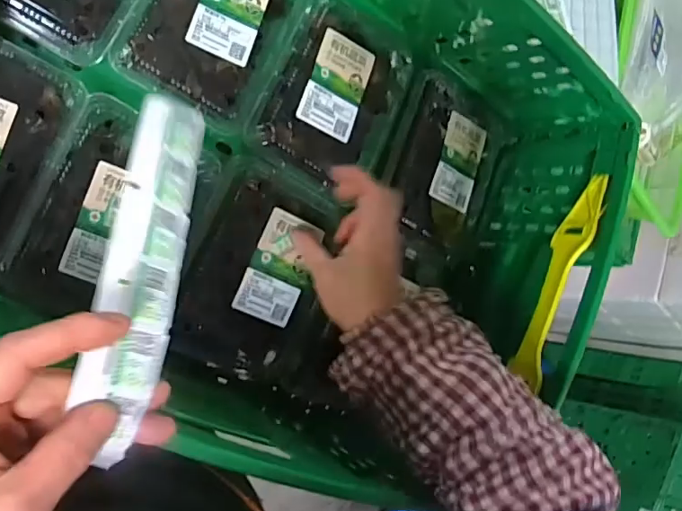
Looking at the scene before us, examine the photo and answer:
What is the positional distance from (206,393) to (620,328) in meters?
1.699

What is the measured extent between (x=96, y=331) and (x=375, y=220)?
0.260 metres

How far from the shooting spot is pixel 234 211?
0.461 metres

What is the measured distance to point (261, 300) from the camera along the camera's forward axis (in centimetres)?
46.2

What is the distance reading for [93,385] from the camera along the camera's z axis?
0.195 meters

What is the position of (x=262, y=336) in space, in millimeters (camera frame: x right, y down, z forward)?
(-73, 79, 532)

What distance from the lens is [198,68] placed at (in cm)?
44.9

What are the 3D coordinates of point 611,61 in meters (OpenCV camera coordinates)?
(0.384, -0.228, 0.655)

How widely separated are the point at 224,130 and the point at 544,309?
35.4 centimetres

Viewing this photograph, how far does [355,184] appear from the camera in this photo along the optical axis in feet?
1.381

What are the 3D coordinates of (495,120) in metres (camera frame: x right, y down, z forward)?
(0.185, -0.145, 0.613)

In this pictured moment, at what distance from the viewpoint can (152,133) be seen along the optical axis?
0.241 metres

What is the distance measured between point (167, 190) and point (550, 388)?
16.02 inches

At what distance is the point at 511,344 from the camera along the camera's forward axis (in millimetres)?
545

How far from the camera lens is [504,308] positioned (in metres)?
0.573

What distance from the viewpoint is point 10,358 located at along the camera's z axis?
0.162 metres

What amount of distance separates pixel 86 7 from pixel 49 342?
0.308 meters
